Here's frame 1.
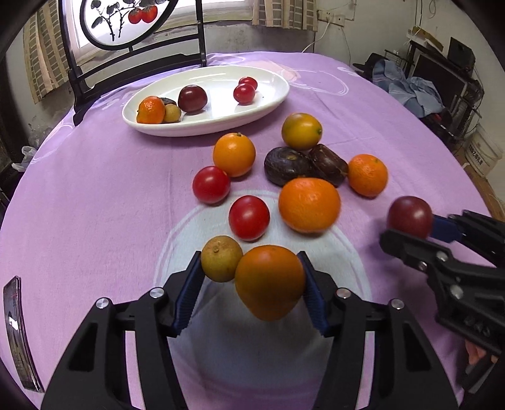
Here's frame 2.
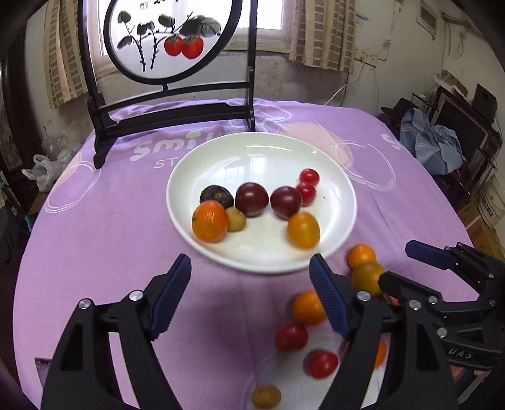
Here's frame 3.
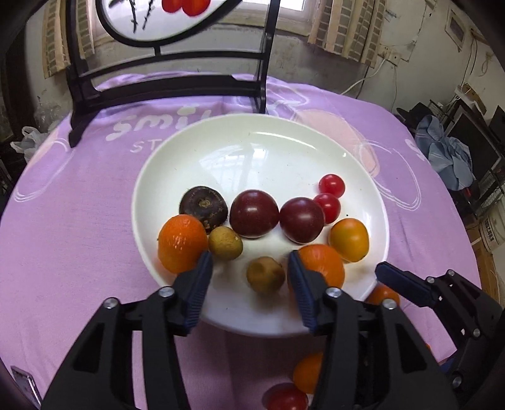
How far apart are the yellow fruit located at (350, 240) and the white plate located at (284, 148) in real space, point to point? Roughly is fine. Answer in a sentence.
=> The segment joining the yellow fruit located at (350, 240) and the white plate located at (284, 148) has a length of 15 cm.
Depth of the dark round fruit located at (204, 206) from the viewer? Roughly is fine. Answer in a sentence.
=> From where the picture was taken, the dark round fruit located at (204, 206) is about 16 cm away.
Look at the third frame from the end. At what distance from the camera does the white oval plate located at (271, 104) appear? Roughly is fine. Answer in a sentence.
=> The scene depth at the white oval plate located at (271, 104) is 20 cm.
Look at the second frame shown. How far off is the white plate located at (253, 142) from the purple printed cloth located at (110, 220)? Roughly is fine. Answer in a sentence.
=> As the crow flies, the purple printed cloth located at (110, 220) to the white plate located at (253, 142) is 27 cm.
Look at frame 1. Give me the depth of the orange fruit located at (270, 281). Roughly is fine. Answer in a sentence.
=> Relative to the camera, the orange fruit located at (270, 281) sits at a depth of 9 cm.
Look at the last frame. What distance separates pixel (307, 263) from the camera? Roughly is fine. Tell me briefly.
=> Pixel (307, 263) appears at a camera distance of 12 cm.
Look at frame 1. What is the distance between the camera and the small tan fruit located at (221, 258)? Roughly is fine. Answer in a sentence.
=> The estimated depth of the small tan fruit located at (221, 258) from the camera is 10 cm.
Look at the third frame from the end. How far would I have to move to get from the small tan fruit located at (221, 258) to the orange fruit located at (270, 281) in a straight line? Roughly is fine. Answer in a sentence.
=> The segment joining the small tan fruit located at (221, 258) and the orange fruit located at (270, 281) has a length of 3 cm.
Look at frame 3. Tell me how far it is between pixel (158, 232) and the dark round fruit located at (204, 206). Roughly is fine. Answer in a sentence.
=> As the crow flies, pixel (158, 232) to the dark round fruit located at (204, 206) is 5 cm.
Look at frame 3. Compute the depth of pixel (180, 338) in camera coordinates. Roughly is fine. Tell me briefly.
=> Looking through the camera, pixel (180, 338) is about 12 cm away.
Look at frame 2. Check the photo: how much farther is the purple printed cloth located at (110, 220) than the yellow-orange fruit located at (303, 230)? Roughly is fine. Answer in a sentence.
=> Taking the yellow-orange fruit located at (303, 230) as the reference, the purple printed cloth located at (110, 220) is farther away by 4 cm.
